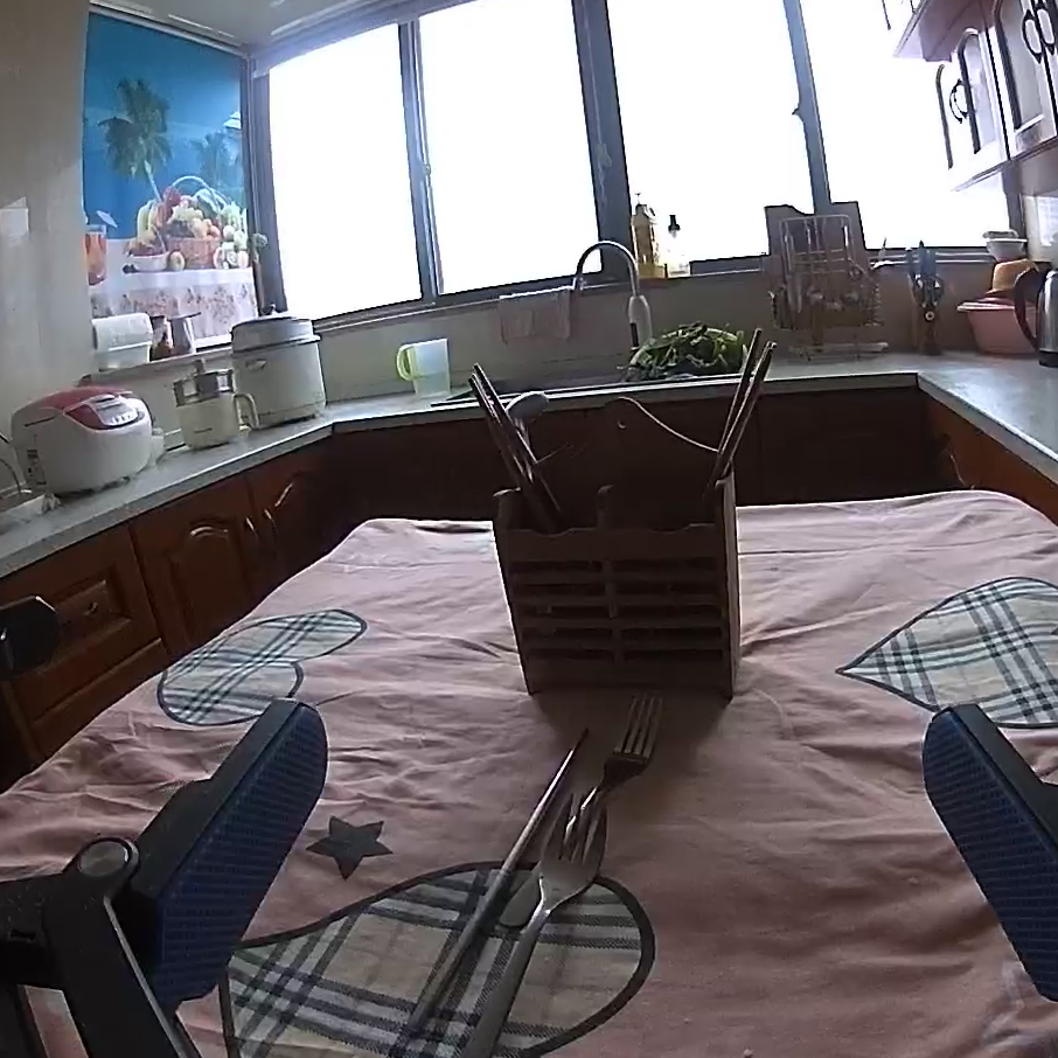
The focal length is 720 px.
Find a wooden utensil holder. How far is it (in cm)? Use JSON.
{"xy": [607, 604], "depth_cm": 44.4}
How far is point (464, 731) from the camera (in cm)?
43.2
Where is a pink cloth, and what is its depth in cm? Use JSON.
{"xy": [835, 1025], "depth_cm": 19.9}
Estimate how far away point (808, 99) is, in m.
1.966
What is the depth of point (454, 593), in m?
0.654
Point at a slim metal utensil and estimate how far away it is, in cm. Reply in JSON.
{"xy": [576, 847], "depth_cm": 31.8}
